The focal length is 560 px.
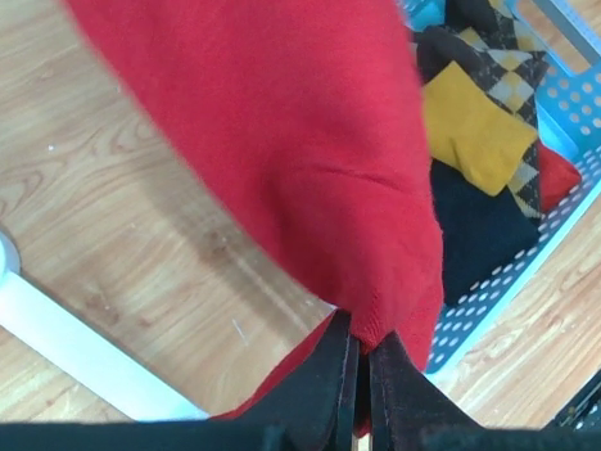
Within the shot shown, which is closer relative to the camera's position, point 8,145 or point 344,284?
point 344,284

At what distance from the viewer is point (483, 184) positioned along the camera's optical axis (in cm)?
36.9

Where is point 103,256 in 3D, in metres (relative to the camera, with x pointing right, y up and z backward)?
(-0.135, -0.022, -0.401)

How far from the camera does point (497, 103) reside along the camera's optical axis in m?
0.393

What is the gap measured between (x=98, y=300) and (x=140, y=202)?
2.92 inches

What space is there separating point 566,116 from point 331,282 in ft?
1.382

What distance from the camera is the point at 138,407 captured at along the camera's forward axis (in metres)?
0.363

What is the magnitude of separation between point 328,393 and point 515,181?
13.92 inches

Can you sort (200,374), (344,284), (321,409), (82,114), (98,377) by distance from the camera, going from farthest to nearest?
1. (82,114)
2. (200,374)
3. (98,377)
4. (344,284)
5. (321,409)

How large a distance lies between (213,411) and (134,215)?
150 millimetres

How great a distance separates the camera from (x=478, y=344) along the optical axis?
429mm

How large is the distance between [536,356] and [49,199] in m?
0.389

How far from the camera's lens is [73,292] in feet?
1.288

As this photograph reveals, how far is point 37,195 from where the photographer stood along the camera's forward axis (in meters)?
0.403

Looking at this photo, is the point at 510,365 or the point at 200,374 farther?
the point at 510,365

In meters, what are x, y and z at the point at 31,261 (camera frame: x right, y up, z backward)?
(-0.180, -0.025, -0.393)

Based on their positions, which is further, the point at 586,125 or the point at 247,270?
the point at 586,125

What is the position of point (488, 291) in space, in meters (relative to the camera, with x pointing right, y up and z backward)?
(0.132, -0.046, -0.374)

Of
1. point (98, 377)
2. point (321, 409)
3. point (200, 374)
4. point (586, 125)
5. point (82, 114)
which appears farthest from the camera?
point (586, 125)

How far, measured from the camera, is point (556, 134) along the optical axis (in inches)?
18.86

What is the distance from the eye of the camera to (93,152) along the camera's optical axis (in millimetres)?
416

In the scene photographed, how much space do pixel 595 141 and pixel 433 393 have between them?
443 millimetres

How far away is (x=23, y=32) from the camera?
427mm
